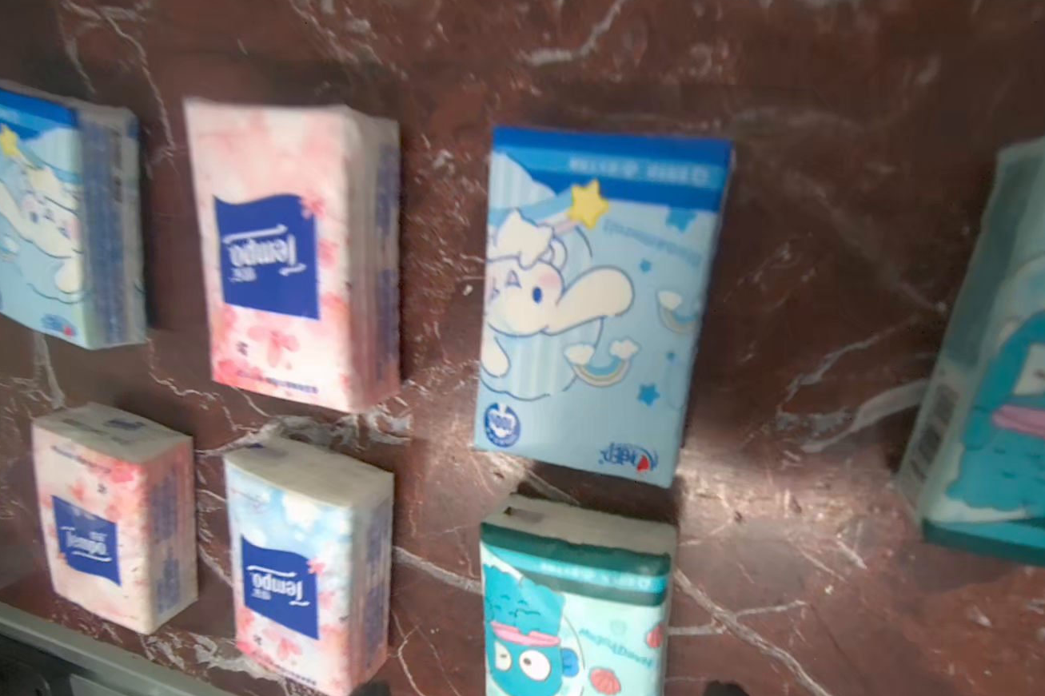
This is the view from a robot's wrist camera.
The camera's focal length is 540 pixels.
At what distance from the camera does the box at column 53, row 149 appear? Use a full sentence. The camera is separated from the box at column 53, row 149 by 16.3 centimetres.
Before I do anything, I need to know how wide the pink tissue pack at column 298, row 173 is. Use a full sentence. From the image, the width of the pink tissue pack at column 298, row 173 is estimated at 5.3 centimetres.
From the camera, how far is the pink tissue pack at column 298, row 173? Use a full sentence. From the viewpoint of this photo, the pink tissue pack at column 298, row 173 is 13.6 centimetres away.
